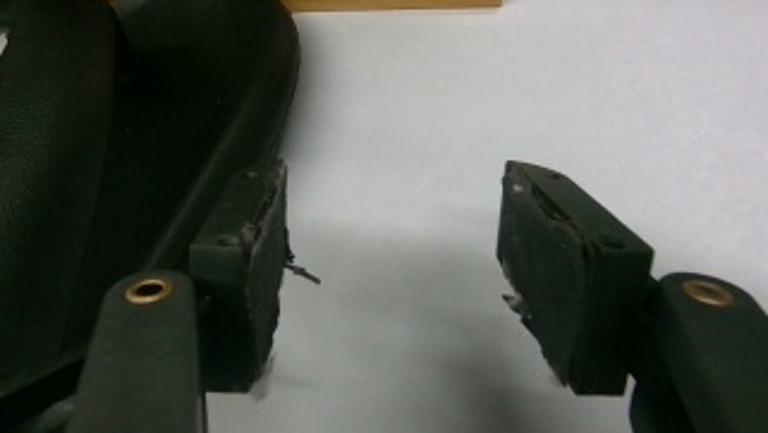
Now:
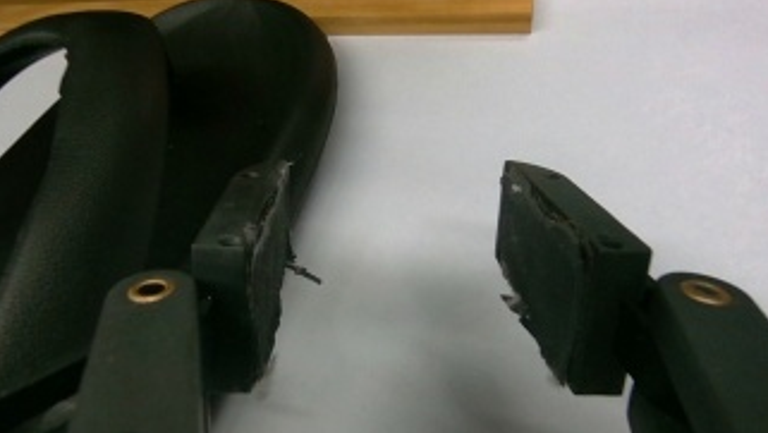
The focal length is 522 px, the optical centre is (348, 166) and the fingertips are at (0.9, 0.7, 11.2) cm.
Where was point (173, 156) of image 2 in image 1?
[129, 139]
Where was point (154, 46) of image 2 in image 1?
[103, 25]
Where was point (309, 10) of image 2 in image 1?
out of view
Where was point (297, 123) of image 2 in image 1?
[256, 103]
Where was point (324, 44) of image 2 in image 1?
[287, 21]
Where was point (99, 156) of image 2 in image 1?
[32, 140]
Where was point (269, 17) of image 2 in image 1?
out of view
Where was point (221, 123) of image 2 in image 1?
[179, 104]
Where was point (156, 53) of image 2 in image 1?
[105, 33]
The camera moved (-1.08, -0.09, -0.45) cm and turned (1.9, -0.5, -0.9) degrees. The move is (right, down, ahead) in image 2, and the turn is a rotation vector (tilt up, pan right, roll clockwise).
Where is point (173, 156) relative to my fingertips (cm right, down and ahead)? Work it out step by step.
Match in image 1: (129, 139)
Lens distortion: small
With the camera's turn undone = (129, 139) rotated by (-1.9, 0.5, 0.9) degrees = (135, 153)
Shift in x = 135 - 173 = -38 px
Pixels from centre = 135 - 348 = -213 px
Depth = (focal length · move right - pixels from centre · move ahead) / shift = (522 · (-1.08) - (-213) · (-0.45)) / (-38) = (-563.76 - 95.85) / (-38) = -659.61 / (-38) = 17.4 cm
Right of the camera = (x - centre x) · depth / focal length = (173 - 348) · 17.4 / 522 = -5.8 cm
Down from the camera = (y - centre y) · depth / focal length = (156 - 166) · 17.4 / 522 = -0.3 cm
From the fingertips = (right, down, depth) - fingertips = (-5.8, -0.3, 17.4) - (0.9, 0.7, 11.2) = (-6.7, -1.0, 6.2) cm
Is that point where the fingertips would close? no
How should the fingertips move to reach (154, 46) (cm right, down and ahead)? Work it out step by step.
Match in image 1: (103, 25)
Lens distortion: small
With the camera's turn undone = (103, 25) rotated by (-1.9, 0.5, 0.9) degrees = (113, 40)
Shift in x = 113 - 154 = -41 px
Pixels from centre = 113 - 348 = -235 px
Depth = (focal length · move right - pixels from centre · move ahead) / shift = (522 · (-1.08) - (-235) · (-0.45)) / (-41) = (-563.76 - 105.75) / (-41) = -669.51 / (-41) = 16.3 cm
Right of the camera = (x - centre x) · depth / focal length = (154 - 348) · 16.3 / 522 = -6.1 cm
Down from the camera = (y - centre y) · depth / focal length = (46 - 166) · 16.3 / 522 = -3.7 cm
From the fingertips = (right, down, depth) - fingertips = (-6.1, -3.7, 16.3) - (0.9, 0.7, 11.2) = (-7.0, -4.4, 5.1) cm
Is that point where the fingertips would close? no
